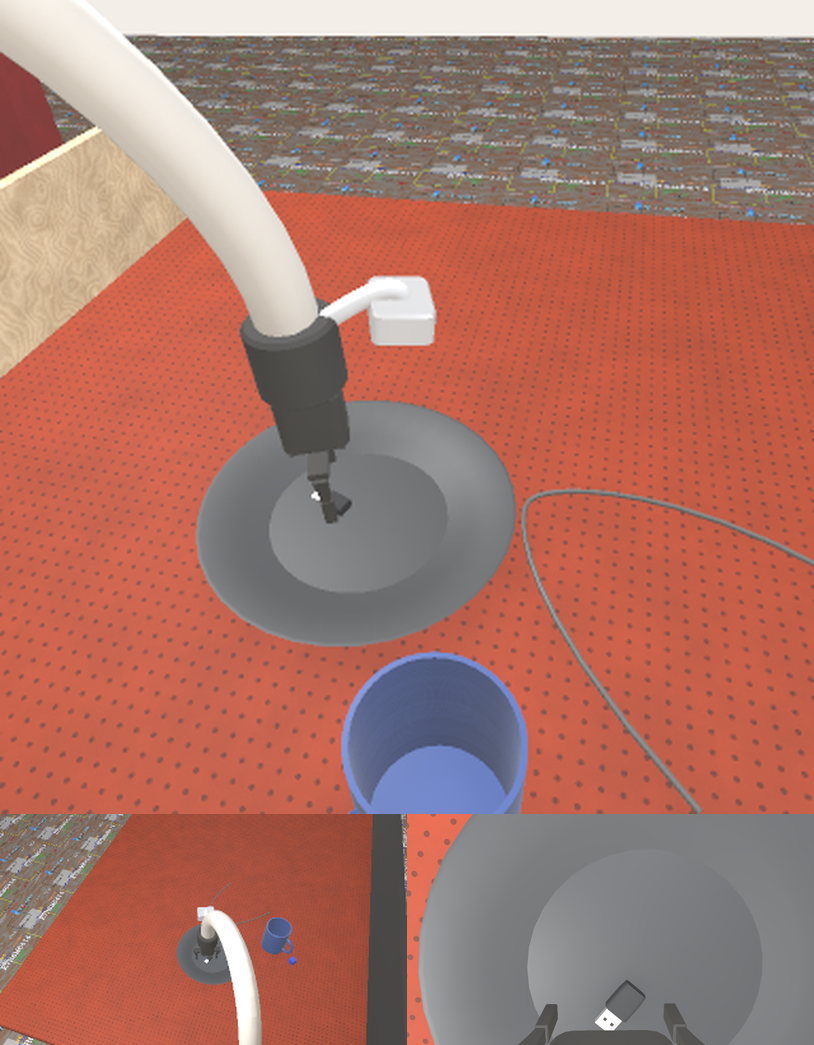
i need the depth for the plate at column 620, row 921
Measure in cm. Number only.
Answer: 16.0
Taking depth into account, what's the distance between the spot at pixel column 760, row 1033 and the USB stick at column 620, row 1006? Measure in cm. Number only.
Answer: 9.0
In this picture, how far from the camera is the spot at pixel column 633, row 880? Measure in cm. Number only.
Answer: 15.7
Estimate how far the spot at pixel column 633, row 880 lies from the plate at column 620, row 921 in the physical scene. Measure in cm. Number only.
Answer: 2.5
